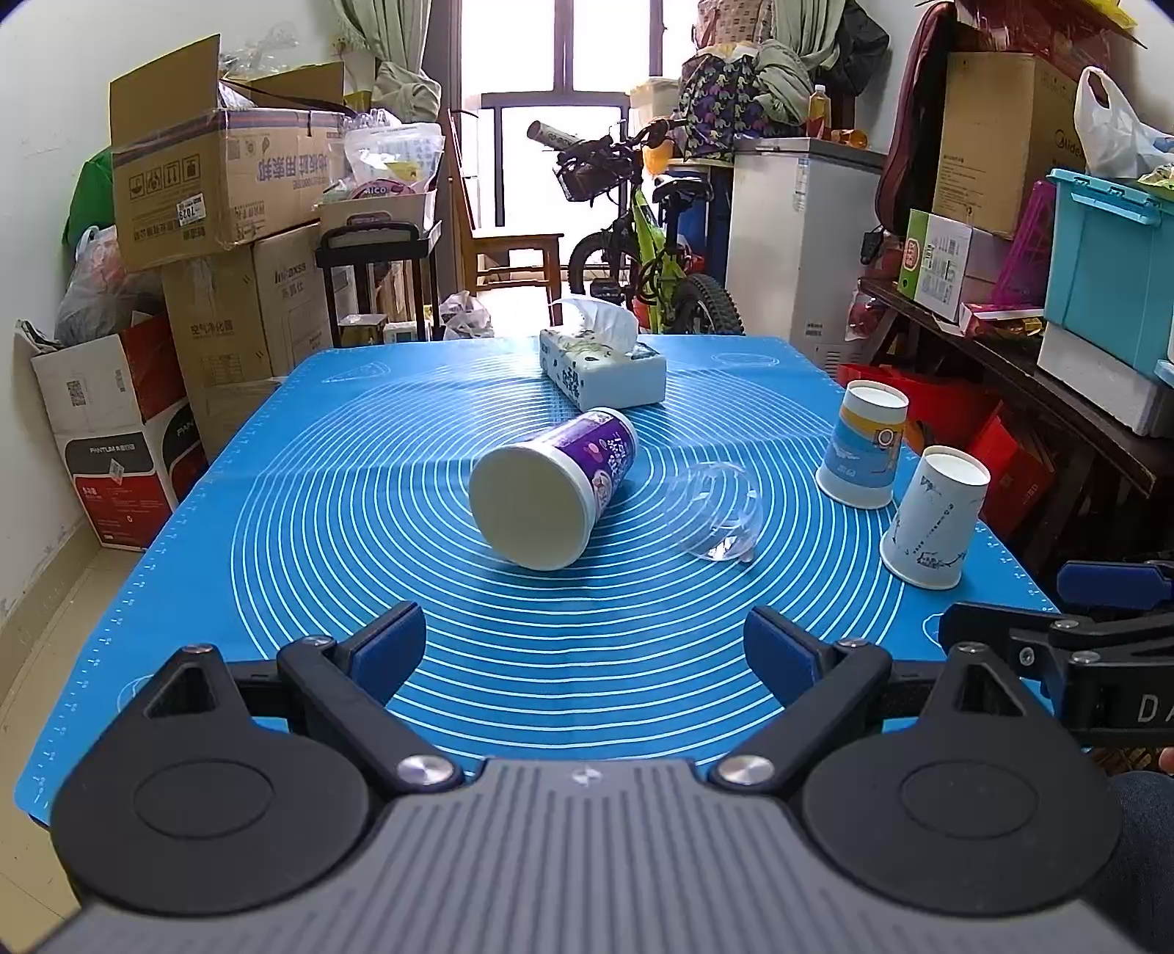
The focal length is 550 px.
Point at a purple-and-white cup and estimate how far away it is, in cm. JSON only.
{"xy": [540, 494], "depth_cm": 31.1}
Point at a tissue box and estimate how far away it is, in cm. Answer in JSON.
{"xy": [588, 372], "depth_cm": 49.6}
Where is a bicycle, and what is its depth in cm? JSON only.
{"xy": [670, 289], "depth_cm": 111.8}
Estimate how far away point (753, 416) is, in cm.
52.7
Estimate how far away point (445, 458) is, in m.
0.448
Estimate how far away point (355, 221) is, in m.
0.804
